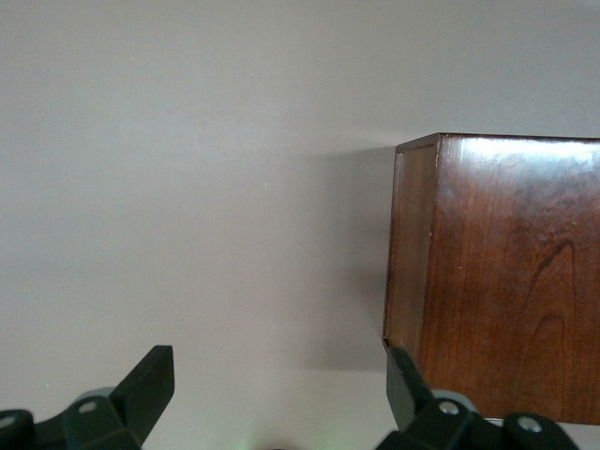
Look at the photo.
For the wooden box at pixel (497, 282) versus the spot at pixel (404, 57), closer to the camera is the wooden box at pixel (497, 282).
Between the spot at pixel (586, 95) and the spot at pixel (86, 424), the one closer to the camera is the spot at pixel (86, 424).
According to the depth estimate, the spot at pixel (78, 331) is 0.674 m from the camera.
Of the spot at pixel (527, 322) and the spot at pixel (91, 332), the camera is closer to the spot at pixel (527, 322).
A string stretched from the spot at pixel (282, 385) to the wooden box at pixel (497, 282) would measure 0.437 m.
